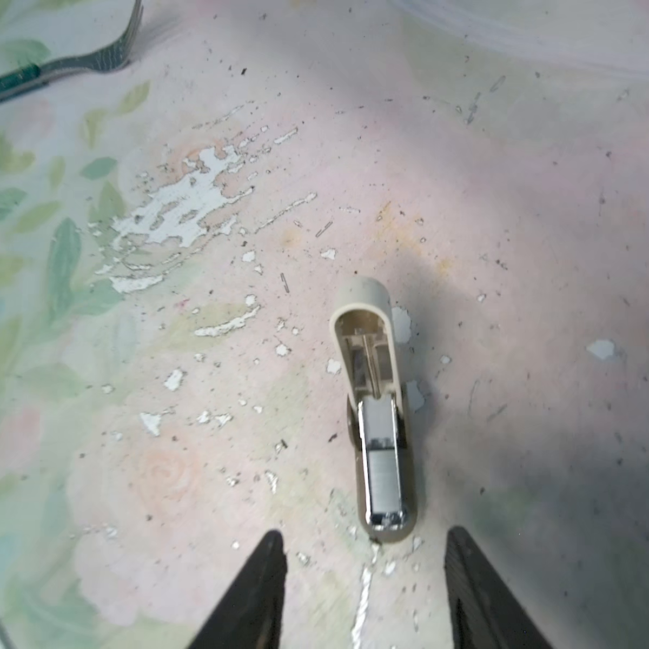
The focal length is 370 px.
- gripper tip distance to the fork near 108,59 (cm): 35
